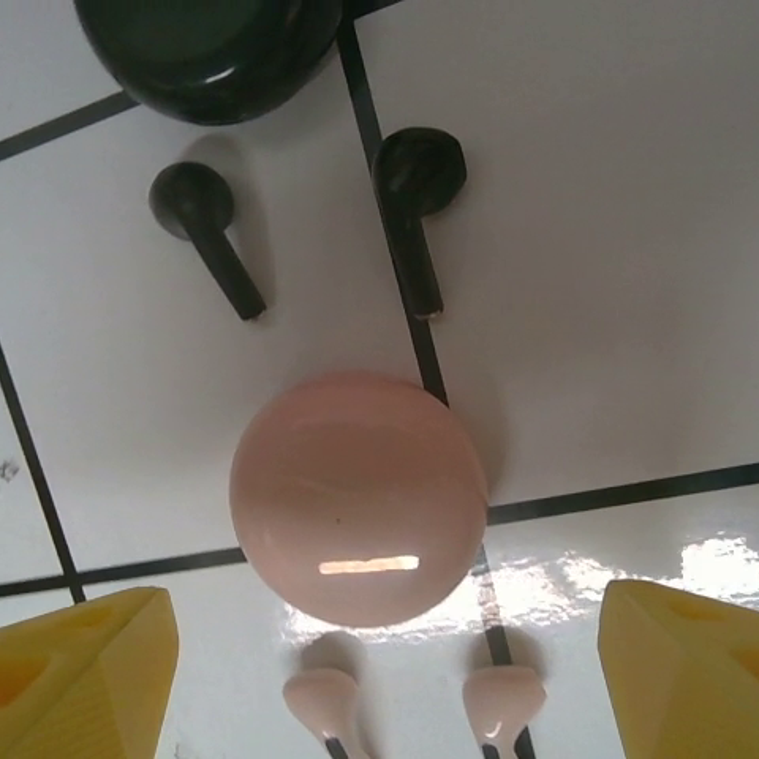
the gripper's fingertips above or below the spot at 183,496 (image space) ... below
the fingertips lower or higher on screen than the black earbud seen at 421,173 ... lower
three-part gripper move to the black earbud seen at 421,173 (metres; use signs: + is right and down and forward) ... [0.006, -0.057, 0.047]
